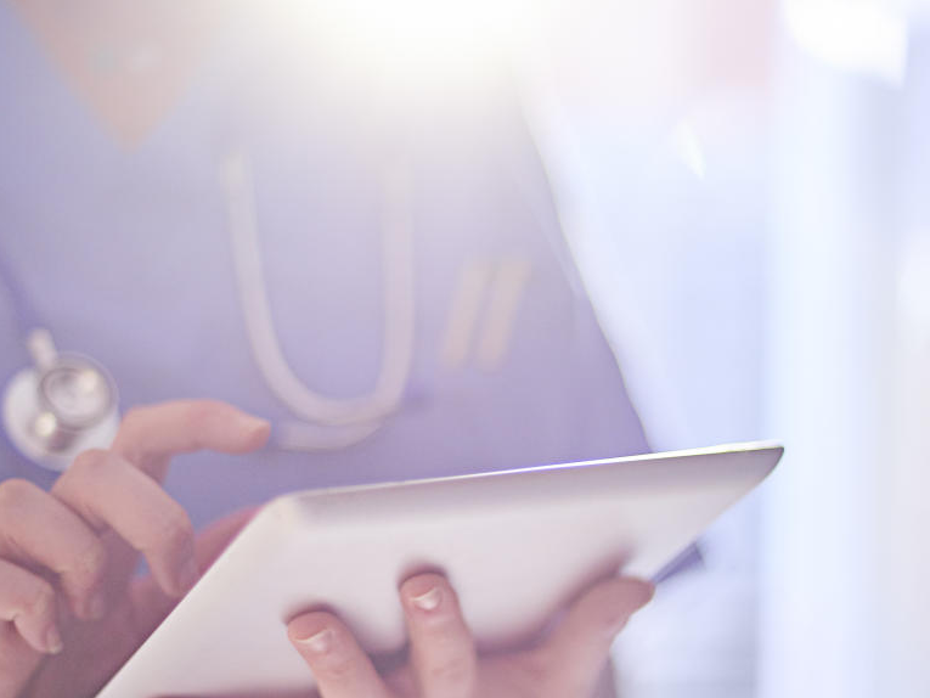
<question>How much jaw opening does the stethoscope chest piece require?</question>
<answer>Around 4.4 centimeters, I'd say.</answer>
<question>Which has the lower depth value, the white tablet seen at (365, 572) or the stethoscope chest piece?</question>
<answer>The white tablet is nearer.</answer>
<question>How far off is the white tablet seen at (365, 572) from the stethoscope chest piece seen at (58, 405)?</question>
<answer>Straight line: 17.6 centimeters.</answer>
